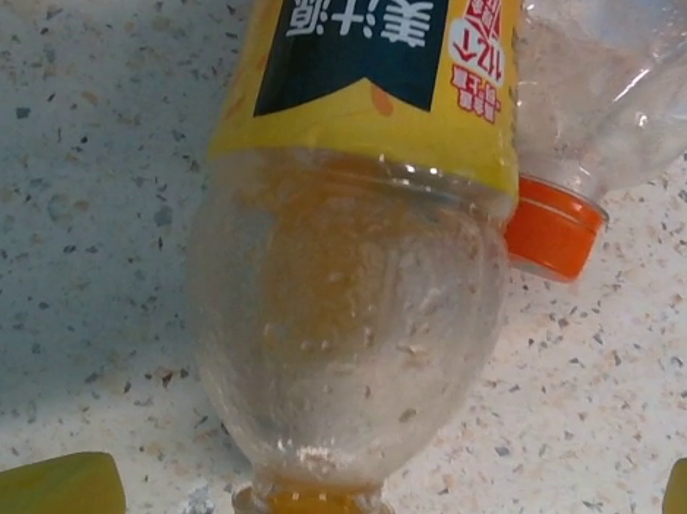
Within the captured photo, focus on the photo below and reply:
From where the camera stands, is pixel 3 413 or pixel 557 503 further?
pixel 557 503

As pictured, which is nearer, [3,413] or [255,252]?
[255,252]

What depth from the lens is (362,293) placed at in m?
0.094

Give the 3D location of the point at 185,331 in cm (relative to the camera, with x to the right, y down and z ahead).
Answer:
(-3.8, 1.8, 14.1)

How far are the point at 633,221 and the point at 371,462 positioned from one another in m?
0.116

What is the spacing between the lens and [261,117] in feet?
0.317

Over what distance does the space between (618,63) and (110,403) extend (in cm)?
13.9

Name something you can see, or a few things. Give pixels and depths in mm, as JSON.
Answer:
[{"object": "orange cap", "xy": [555, 229], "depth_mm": 127}, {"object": "yellow label", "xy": [355, 87], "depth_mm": 91}]

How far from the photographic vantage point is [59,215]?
0.138m

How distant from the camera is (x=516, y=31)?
10.7cm

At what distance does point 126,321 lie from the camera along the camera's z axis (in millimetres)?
139

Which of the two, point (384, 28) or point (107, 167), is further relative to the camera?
point (107, 167)

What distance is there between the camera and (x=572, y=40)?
12.2 cm

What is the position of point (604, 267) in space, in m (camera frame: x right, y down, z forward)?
(0.078, 0.003, 0.164)

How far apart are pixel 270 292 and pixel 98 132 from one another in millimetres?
73

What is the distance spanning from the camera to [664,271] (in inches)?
6.61

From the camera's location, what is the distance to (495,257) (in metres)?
0.099
